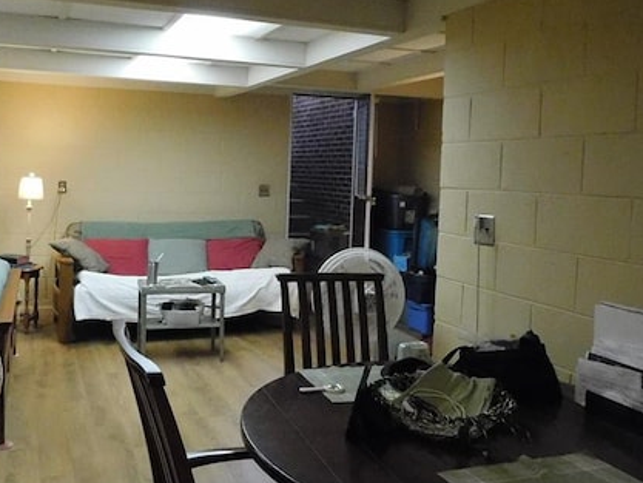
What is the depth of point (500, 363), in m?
1.66
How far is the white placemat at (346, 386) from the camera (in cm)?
181.5
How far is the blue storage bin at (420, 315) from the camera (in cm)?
507.0
